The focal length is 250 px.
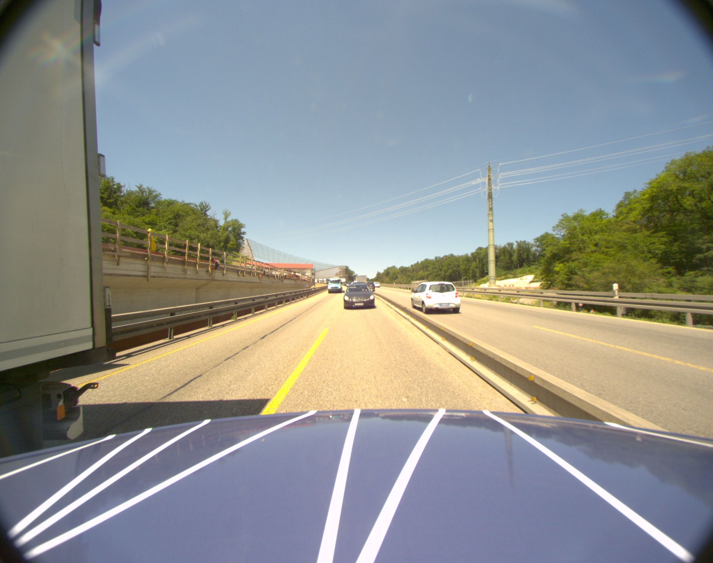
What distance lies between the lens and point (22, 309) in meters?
1.53

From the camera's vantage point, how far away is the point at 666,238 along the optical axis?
47075mm

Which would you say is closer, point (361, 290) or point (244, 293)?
point (361, 290)

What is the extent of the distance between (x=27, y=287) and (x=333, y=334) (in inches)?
271

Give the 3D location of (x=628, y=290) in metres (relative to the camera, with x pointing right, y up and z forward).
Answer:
(39.64, -0.97, 36.67)

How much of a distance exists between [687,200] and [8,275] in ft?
253

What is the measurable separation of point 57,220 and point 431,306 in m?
10.1

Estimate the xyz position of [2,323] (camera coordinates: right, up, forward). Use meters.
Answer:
(-2.04, -0.23, 1.44)

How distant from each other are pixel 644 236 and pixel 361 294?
65.1 meters

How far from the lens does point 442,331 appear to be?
5.69 m

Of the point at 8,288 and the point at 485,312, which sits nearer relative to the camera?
the point at 8,288

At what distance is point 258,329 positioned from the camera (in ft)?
31.3

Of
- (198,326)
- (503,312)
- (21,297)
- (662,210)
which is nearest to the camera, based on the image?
(21,297)

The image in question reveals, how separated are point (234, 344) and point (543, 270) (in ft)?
291

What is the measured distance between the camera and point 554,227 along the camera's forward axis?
69.3 m

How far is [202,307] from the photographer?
359 inches

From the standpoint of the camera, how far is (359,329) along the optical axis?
8.96 m

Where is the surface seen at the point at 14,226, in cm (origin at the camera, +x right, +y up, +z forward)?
(-206, 34, 150)

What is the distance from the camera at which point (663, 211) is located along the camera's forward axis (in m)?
50.6

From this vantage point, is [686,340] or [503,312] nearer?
[686,340]

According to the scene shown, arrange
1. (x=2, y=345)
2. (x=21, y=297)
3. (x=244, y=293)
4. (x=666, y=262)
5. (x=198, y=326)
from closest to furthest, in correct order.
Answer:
(x=2, y=345) < (x=21, y=297) < (x=198, y=326) < (x=244, y=293) < (x=666, y=262)

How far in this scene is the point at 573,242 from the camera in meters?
59.3

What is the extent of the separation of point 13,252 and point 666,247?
70632 mm
